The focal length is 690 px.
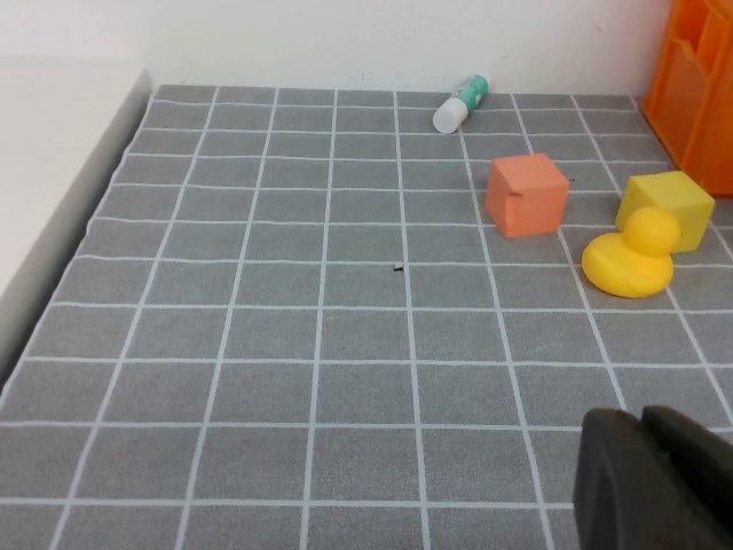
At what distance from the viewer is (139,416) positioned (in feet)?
1.051

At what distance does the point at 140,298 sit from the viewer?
0.382 metres

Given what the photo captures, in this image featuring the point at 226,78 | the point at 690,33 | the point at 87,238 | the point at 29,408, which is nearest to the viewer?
the point at 29,408

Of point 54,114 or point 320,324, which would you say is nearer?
point 320,324

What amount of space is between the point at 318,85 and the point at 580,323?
0.321 m

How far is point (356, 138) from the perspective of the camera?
52.3 centimetres

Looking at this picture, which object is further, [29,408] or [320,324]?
[320,324]

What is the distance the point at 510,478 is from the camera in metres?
0.298

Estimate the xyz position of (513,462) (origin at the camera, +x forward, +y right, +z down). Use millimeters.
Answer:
(305, 66, 78)

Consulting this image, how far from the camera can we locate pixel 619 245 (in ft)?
1.278

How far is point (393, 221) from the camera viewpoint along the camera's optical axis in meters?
0.441

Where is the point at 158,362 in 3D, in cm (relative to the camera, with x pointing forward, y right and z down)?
(34.6, -10.1, 3.9)

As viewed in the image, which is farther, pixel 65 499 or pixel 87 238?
pixel 87 238

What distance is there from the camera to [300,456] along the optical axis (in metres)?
0.305

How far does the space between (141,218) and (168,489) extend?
0.668ft

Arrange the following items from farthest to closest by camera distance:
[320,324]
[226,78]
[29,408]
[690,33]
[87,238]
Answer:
[226,78], [690,33], [87,238], [320,324], [29,408]

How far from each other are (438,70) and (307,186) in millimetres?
179

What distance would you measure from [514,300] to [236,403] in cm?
16.3

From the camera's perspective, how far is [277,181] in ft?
1.558

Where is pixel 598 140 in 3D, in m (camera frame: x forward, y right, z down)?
(0.526, 0.179, -0.109)

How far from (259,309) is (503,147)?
0.243 metres

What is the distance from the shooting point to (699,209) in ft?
1.311

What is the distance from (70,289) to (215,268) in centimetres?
7.9
